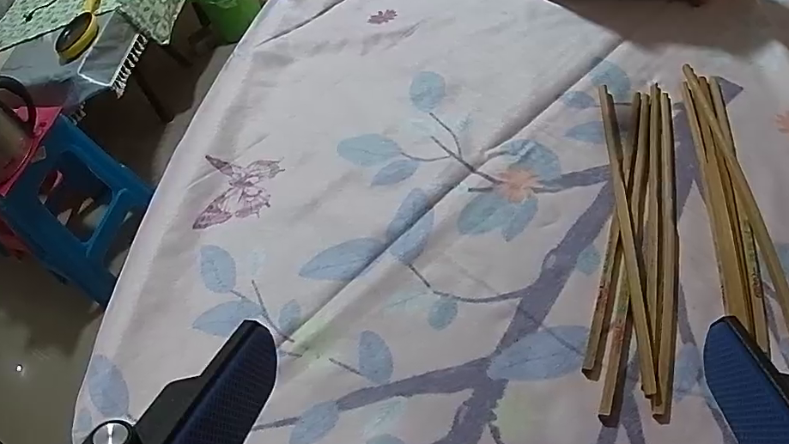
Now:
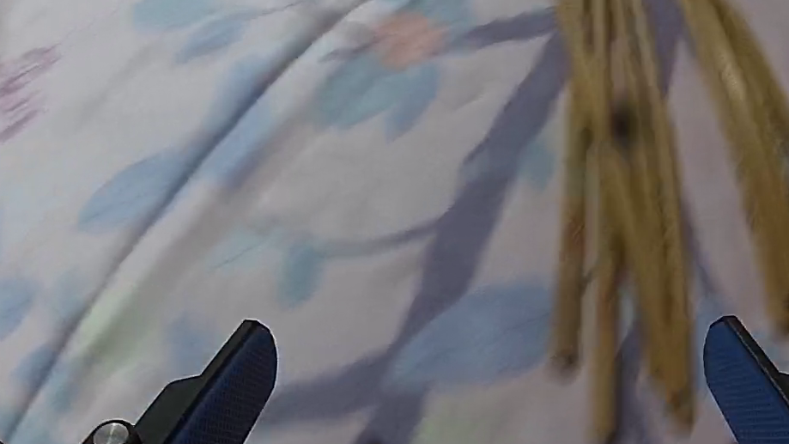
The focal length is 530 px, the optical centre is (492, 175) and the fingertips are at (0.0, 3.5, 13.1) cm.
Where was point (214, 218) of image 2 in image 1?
[393, 279]
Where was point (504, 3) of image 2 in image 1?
[580, 160]
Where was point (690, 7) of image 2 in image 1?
[703, 159]
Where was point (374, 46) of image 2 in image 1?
[497, 187]
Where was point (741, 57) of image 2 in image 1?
[731, 192]
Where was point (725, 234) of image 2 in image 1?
[705, 306]
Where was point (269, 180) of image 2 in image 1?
[428, 261]
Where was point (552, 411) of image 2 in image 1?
[577, 401]
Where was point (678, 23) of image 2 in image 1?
[694, 170]
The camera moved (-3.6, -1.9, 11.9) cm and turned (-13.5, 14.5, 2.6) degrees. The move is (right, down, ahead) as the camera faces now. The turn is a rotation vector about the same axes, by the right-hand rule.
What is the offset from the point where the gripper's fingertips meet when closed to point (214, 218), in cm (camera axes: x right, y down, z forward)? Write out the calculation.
Same point in image 1: (393, 279)
Lens distortion: large, but it mostly cancels out here
Without the rotation = (393, 279) rotated by (13.5, -14.5, -2.6) degrees = (249, 163)
Parallax in y = 163 − 218 = -55 px
Pixels from centre = 163 − 175 = -12 px
Depth = (focal length × move down − pixels from centre × move ahead) ÷ parallax = (530 × (-1.9) − (-12) × 11.9) ÷ (-55) = (-1007 − (-142.8)) ÷ (-55) = -864.2 ÷ (-55) = 15.7 cm
Right of the camera ≈ -9.1 cm
Down from the camera ≈ 1.4 cm
Offset = (right, down, depth) − fingertips = (-9.1, 1.4, 15.7) − (0.0, 3.5, 13.1) = (-9.1, -2.1, 2.6) cm
Between the fingers? no
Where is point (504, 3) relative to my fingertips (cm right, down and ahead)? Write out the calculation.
Same point in image 1: (580, 160)
Lens distortion: small
Without the rotation = (580, 160) rotated by (13.5, -14.5, -2.6) degrees = (441, 31)
Parallax in x = 441 − 504 = -63 px
Pixels from centre = 441 − 492 = -51 px
Depth = (focal length × move right − pixels from centre × move ahead) ÷ parallax = (530 × (-3.6) − (-51) × 11.9) ÷ (-63) = (-1908 − (-606.9)) ÷ (-63) = -1301.1 ÷ (-63) = 20.7 cm
Right of the camera ≈ 0.5 cm
Down from the camera ≈ -7.0 cm
Offset = (right, down, depth) − fingertips = (0.5, -7.0, 20.7) − (0.0, 3.5, 13.1) = (0.5, -10.5, 7.6) cm
Between the fingers? no
